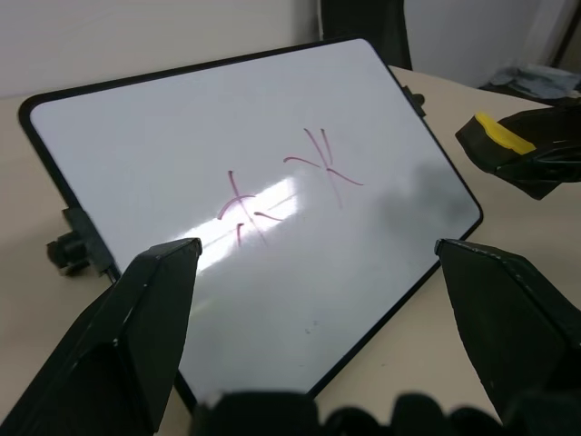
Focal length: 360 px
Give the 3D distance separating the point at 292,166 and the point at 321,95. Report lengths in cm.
7.1
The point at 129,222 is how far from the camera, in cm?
16.7
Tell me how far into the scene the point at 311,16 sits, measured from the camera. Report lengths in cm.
101.3
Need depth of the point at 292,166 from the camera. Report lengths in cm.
22.6
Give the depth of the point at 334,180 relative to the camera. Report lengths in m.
0.240
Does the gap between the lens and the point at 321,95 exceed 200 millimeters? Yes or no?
yes
